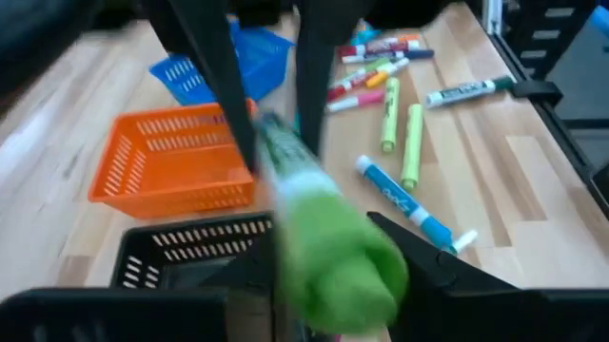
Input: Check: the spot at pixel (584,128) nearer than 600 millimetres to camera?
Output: no
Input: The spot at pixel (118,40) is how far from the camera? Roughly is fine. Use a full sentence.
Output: The estimated depth of the spot at pixel (118,40) from the camera is 538 millimetres.
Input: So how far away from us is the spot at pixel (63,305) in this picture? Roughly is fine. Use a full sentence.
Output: Along the camera's viewing axis, the spot at pixel (63,305) is 35 millimetres out.
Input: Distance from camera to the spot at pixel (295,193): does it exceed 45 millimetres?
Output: yes
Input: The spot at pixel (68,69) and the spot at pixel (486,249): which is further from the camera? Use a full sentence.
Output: Of the spot at pixel (68,69) and the spot at pixel (486,249), the camera is farther from the spot at pixel (68,69).
